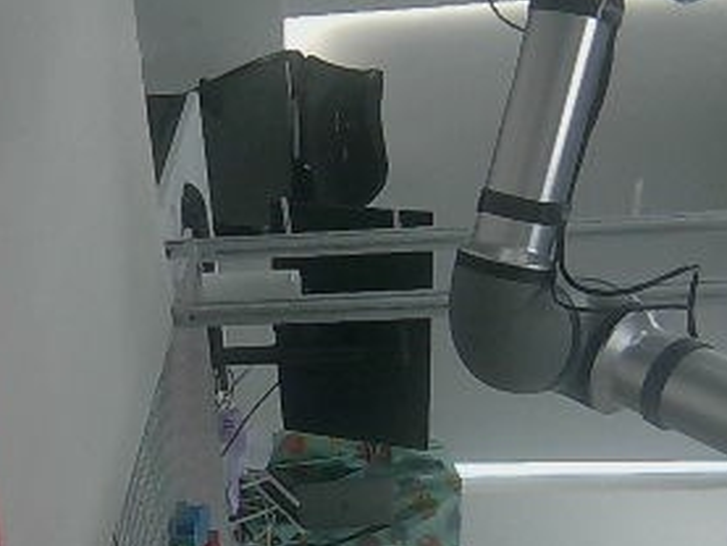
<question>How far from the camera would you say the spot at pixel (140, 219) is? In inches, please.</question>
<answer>About 58.7 inches</answer>
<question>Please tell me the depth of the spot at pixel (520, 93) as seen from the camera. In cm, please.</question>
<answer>About 115.3 centimetres</answer>
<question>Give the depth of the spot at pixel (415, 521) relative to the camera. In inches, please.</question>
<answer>About 118.2 inches</answer>
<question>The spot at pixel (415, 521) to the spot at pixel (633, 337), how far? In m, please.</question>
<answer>About 1.881 metres</answer>
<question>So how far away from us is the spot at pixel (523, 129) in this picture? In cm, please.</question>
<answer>About 114.8 centimetres</answer>
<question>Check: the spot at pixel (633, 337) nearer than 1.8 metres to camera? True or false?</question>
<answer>True</answer>
